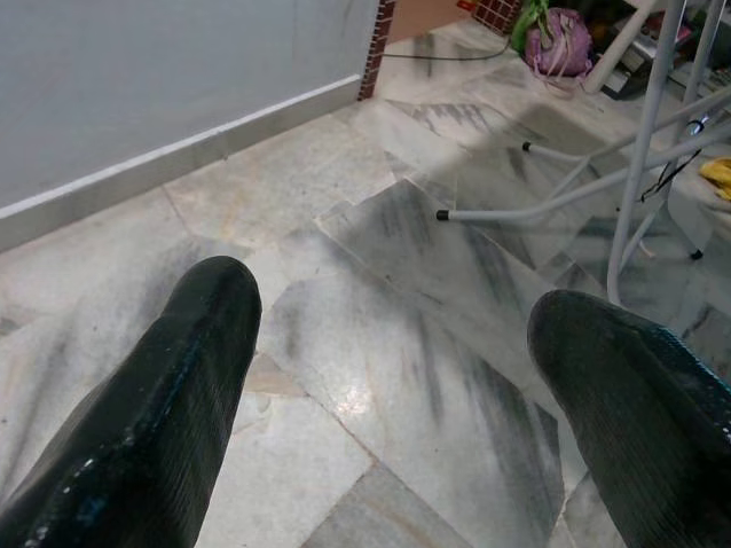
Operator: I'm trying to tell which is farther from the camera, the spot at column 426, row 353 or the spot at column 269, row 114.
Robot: The spot at column 269, row 114.
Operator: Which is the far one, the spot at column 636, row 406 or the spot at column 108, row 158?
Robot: The spot at column 108, row 158.
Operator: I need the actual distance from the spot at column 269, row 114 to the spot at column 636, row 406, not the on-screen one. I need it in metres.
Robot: About 1.221 m.
